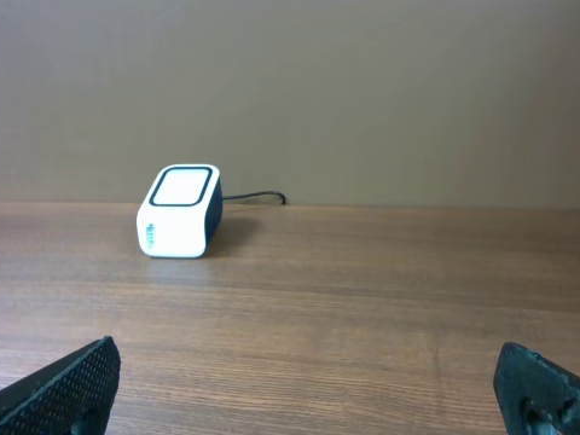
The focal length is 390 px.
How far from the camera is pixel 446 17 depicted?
0.498 metres

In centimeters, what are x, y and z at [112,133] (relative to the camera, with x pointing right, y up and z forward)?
(-28.5, 13.6, 64.3)

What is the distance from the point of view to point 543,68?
504mm

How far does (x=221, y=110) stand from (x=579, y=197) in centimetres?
55.9

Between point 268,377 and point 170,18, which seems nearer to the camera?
point 268,377

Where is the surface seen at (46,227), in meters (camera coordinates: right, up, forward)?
(-0.376, -0.016, 0.620)

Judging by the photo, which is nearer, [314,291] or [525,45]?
[314,291]

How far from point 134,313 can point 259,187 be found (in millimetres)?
296

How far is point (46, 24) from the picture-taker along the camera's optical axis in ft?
1.915

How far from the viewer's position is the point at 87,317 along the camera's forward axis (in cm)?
41.5

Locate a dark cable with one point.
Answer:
(264,193)

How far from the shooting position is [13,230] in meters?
0.618

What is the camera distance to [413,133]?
56.9 centimetres

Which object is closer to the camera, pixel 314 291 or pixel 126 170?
pixel 314 291

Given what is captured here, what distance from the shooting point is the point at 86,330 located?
395 mm

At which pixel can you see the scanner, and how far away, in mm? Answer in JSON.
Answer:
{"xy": [181, 210], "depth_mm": 498}

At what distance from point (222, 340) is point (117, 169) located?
42.3cm

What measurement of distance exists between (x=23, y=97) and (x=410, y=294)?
658mm

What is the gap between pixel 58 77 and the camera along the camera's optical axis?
616 mm
